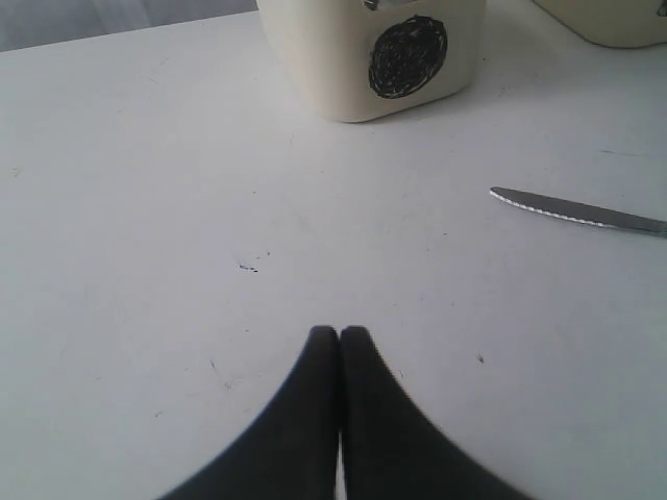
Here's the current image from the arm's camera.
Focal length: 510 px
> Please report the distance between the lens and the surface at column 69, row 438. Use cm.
24.1 centimeters.
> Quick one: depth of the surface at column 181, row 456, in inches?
9.0 inches.
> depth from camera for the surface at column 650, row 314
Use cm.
25.8 centimeters.
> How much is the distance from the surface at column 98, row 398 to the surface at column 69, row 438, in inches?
0.8 inches.
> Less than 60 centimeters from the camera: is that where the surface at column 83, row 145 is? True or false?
True.
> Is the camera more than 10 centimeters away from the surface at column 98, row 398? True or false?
True.
